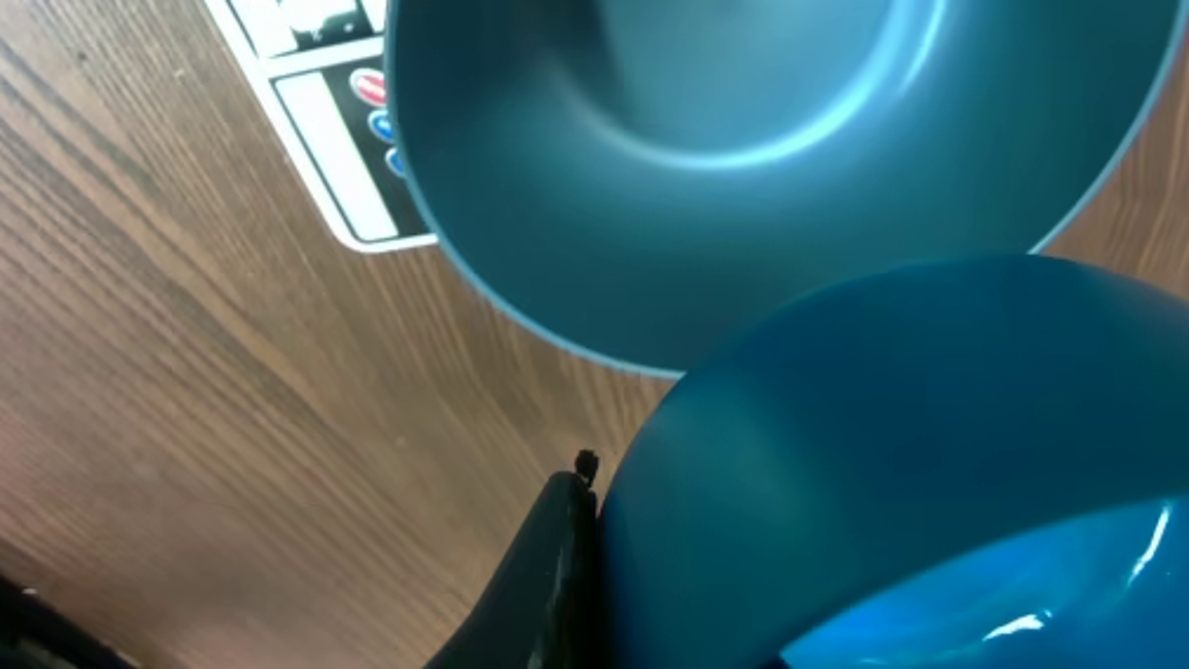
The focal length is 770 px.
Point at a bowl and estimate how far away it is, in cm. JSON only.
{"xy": [782, 43], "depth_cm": 22.3}
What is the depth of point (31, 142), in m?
0.252
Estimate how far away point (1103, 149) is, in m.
0.180
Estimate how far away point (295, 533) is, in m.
0.399
